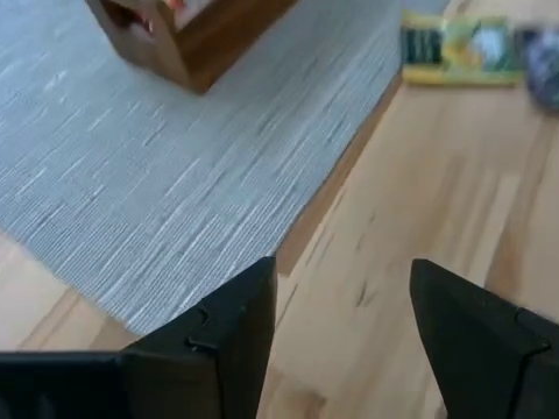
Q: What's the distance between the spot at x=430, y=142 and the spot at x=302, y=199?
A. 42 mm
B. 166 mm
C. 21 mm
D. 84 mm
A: D
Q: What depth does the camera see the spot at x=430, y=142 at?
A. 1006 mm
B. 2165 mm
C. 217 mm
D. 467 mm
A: C
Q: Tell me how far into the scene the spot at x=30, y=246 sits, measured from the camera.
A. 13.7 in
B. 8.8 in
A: B
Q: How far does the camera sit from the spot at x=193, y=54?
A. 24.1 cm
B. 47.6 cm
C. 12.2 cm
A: A
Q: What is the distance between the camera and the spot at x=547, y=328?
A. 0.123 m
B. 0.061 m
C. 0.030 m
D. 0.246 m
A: B
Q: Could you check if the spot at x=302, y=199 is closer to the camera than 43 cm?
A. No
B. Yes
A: B
